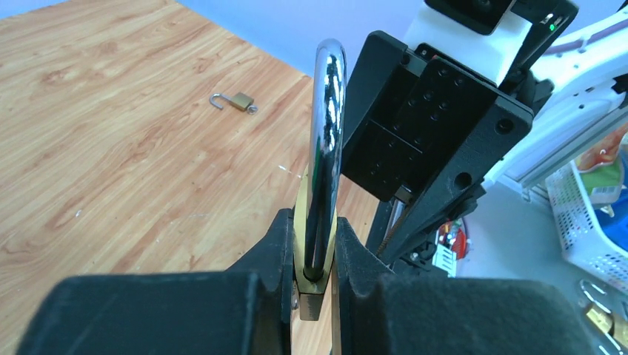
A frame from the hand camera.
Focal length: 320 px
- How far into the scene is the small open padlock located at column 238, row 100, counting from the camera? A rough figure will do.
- 24in.
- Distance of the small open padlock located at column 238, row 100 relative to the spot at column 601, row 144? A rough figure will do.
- 30in.
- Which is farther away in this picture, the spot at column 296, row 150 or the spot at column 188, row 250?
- The spot at column 296, row 150.
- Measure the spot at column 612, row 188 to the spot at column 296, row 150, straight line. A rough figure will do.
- 24in.
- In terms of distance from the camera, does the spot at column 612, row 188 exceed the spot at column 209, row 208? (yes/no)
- Yes.
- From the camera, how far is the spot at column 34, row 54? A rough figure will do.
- 20in.
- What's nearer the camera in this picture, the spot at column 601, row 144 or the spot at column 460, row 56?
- The spot at column 460, row 56.
